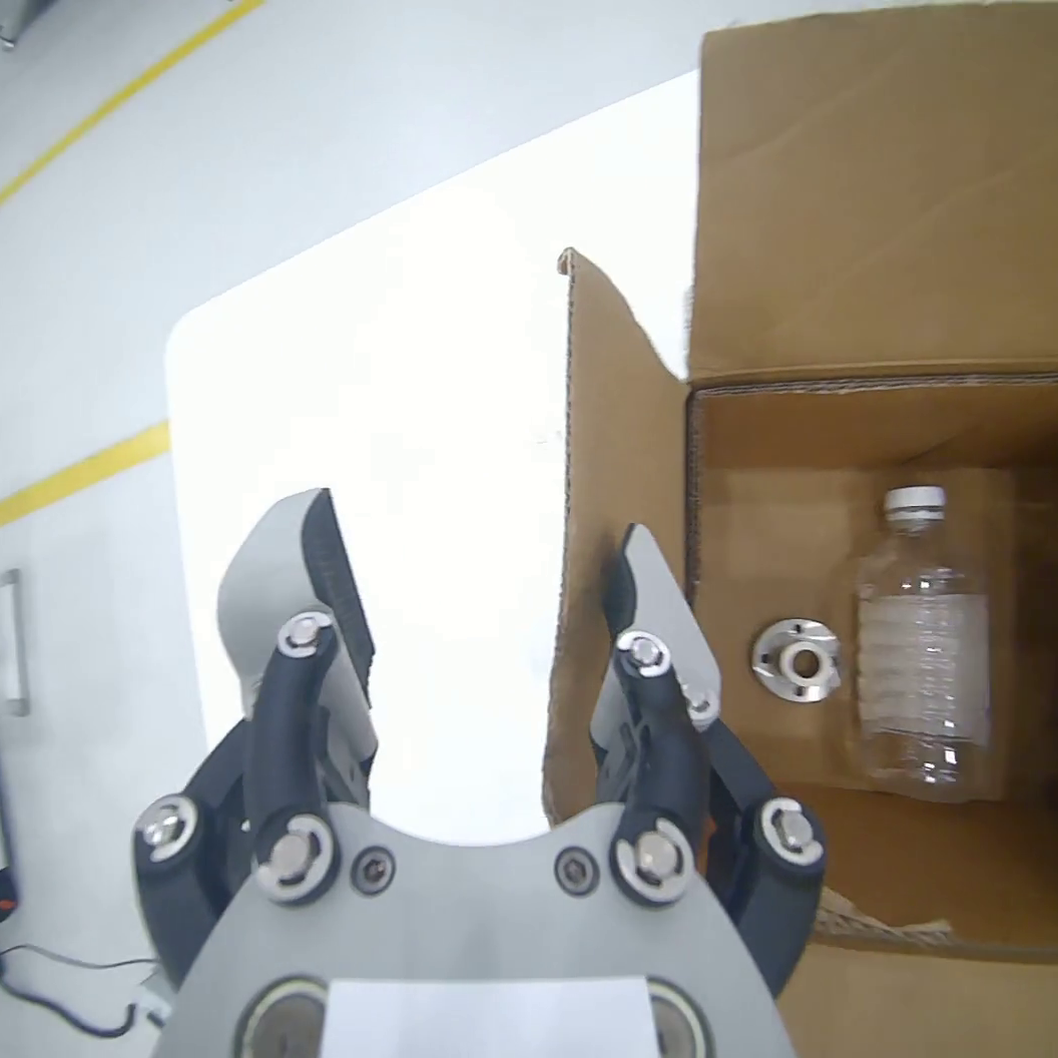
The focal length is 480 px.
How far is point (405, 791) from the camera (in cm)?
39.4
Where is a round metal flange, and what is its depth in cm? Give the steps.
Location: (796, 663)
Endpoints: (796, 618), (796, 702)
Span in the image = 702 - 618 = 84 px
Real span ≈ 5.5 cm
Distance = focal length · real span / span in the image = 480 · 5.5 / 84 = 31.4 cm
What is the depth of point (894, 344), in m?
0.176
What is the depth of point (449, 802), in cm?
38.2
